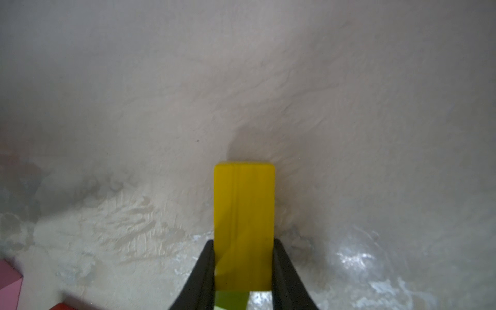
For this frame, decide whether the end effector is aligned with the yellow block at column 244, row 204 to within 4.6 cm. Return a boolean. true
